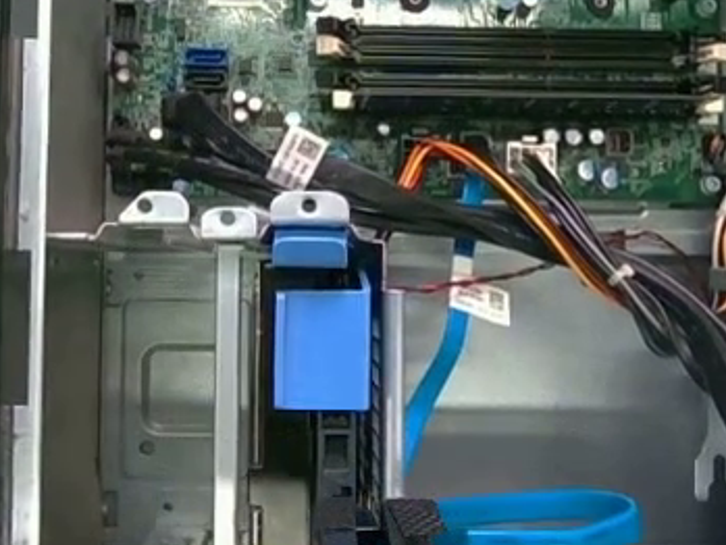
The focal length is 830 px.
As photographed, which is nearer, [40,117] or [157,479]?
[40,117]

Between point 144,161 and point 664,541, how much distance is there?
25.8 cm

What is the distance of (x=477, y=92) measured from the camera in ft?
0.996

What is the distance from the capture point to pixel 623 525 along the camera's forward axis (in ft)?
0.614

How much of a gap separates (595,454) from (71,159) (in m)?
0.238

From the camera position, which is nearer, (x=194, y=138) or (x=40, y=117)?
(x=40, y=117)

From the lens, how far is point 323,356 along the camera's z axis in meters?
0.183

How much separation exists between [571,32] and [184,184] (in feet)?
0.528

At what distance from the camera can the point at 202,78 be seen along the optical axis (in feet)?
1.024

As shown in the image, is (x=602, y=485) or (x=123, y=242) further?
(x=602, y=485)

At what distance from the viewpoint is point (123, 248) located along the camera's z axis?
211mm

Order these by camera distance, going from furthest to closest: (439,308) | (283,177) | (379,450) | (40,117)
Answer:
(439,308), (283,177), (379,450), (40,117)

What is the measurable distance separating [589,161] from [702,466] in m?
0.118

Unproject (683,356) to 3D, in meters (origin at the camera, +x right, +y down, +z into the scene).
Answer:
(0.100, 0.026, 0.266)

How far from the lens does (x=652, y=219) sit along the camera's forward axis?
338mm

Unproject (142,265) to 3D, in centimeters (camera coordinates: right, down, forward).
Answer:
(-8.9, -0.3, 33.0)

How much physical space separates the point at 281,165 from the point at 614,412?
0.185 meters

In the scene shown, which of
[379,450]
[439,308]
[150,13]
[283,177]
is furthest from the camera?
[439,308]

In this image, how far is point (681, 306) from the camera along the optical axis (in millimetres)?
271

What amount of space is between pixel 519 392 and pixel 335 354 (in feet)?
0.598

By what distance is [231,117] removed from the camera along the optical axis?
0.315 m

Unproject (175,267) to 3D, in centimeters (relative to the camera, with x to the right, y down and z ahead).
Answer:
(-7.6, -0.2, 33.0)

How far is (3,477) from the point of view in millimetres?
166
